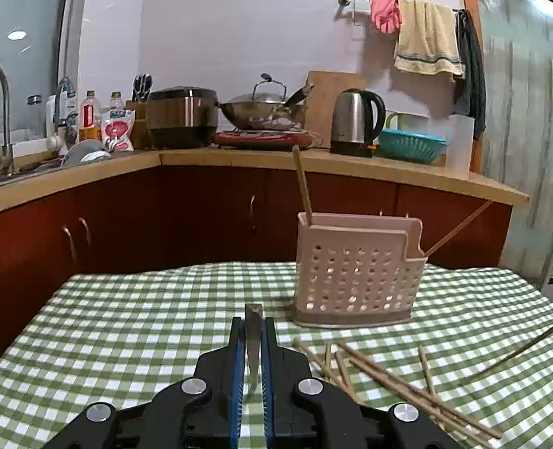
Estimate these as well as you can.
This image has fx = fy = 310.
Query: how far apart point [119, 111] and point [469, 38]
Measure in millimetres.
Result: Roughly 1521 mm.
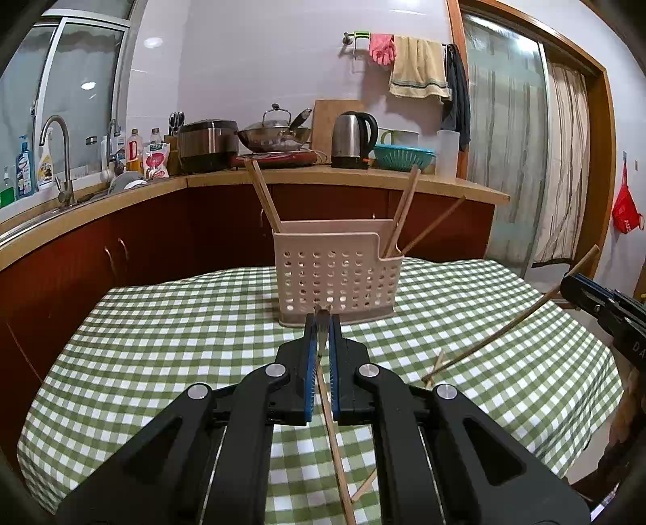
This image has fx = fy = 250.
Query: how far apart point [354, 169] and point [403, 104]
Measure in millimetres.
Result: Roughly 562 mm.
